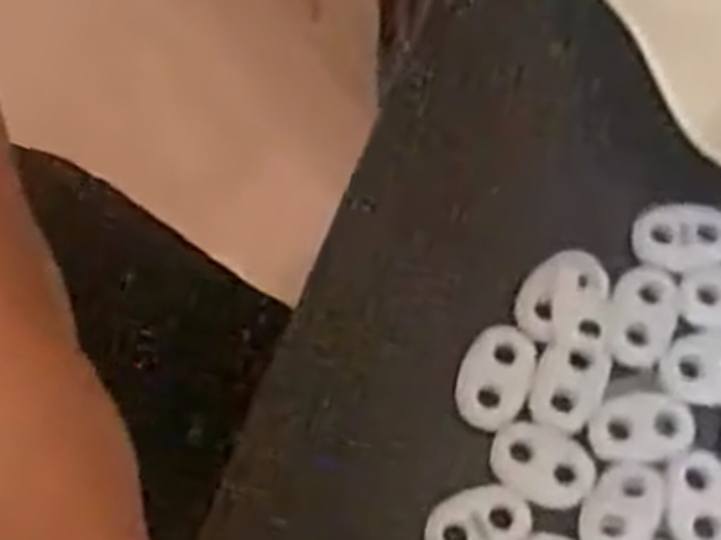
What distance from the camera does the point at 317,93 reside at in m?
1.22

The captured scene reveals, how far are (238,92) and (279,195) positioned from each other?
0.12 metres

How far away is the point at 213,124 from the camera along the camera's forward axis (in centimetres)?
128.9

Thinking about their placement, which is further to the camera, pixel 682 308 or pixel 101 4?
pixel 101 4

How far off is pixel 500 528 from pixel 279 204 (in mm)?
1058

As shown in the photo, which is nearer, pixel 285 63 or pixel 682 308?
pixel 682 308

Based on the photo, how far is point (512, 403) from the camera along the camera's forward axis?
28.3 cm

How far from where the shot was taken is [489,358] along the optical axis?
285 millimetres

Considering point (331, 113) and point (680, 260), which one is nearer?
point (680, 260)

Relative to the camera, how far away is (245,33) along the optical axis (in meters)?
1.19

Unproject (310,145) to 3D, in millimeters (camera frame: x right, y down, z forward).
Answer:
(-48, -119, 1265)

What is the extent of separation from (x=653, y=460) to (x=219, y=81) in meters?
1.02

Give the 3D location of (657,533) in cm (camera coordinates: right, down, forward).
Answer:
(6.2, 5.5, 27.1)

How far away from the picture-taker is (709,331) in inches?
11.22

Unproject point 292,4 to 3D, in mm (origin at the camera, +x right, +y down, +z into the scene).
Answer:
(-59, -230, 1150)

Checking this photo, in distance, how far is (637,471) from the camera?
0.903 ft

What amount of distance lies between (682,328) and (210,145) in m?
1.05

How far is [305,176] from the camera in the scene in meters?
1.29

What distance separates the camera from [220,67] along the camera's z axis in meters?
1.24

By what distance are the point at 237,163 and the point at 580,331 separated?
41.23 inches
